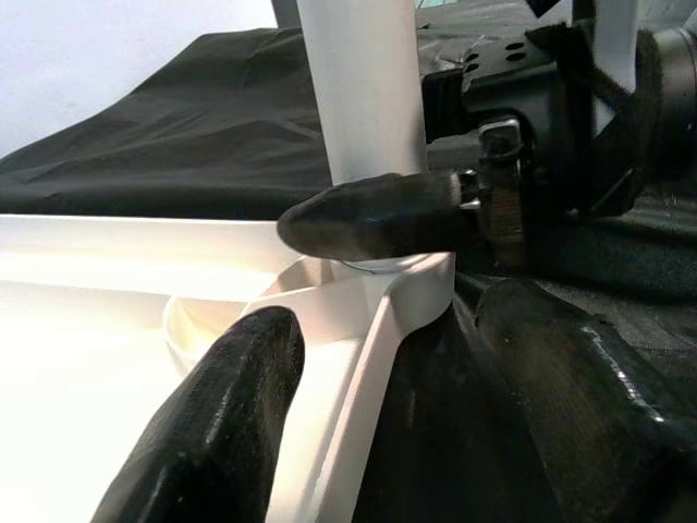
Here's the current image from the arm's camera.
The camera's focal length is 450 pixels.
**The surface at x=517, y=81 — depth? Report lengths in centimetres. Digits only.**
13.2

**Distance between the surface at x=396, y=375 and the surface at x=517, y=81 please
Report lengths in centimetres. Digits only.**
11.6

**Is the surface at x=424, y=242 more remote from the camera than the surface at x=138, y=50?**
Nope.

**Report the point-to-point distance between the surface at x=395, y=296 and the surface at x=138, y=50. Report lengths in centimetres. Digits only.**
59.7

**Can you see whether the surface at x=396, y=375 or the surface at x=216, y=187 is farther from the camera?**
surface at x=216, y=187

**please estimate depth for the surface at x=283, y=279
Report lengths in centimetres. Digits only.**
19.8

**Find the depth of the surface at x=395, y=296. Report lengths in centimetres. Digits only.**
17.6

